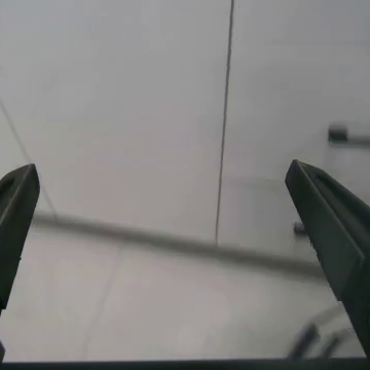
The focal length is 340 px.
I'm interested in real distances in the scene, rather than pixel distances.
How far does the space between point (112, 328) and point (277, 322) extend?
330 mm

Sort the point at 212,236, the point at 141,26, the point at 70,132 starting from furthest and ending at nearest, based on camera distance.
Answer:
the point at 212,236 > the point at 70,132 > the point at 141,26

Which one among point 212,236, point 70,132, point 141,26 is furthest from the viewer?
point 212,236

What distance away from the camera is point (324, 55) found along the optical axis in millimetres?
412

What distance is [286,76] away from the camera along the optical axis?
43.7 cm

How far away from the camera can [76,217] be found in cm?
78.3

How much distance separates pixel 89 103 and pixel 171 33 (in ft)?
0.579

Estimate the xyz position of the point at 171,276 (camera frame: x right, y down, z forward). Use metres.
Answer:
(-0.033, 0.202, 0.732)

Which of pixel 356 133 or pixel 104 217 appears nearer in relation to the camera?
pixel 356 133

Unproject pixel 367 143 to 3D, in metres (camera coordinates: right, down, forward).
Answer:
(0.243, -0.056, 0.486)

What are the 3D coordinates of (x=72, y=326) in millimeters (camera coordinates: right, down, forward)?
(-235, 295, 664)

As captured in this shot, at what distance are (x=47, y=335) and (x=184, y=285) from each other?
11.96 inches

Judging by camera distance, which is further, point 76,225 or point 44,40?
point 76,225

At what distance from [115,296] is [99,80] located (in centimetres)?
45.4

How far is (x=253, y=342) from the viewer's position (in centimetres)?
65.7

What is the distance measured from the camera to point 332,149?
0.510 m

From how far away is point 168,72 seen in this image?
1.496 ft

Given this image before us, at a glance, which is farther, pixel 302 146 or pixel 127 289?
pixel 127 289

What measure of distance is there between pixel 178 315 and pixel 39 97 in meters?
0.494

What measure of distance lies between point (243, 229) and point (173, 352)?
276 mm

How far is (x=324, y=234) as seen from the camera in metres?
0.110

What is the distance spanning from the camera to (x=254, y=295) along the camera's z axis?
0.710 m

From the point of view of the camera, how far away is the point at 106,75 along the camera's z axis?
1.556 feet
